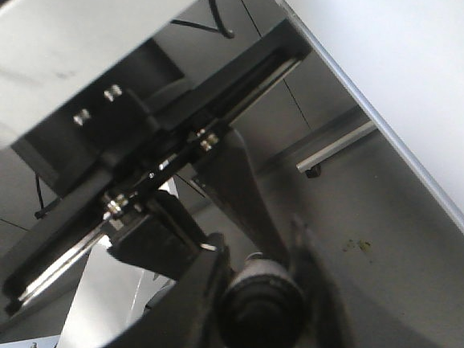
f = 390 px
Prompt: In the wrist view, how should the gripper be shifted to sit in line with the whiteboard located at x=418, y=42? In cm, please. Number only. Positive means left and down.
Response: -17.4, -3.1

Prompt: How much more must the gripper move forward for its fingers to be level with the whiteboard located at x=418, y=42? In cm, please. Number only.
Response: 35.5

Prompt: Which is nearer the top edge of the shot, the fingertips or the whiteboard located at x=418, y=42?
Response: the whiteboard located at x=418, y=42

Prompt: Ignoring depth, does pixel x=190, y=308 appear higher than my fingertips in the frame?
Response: no

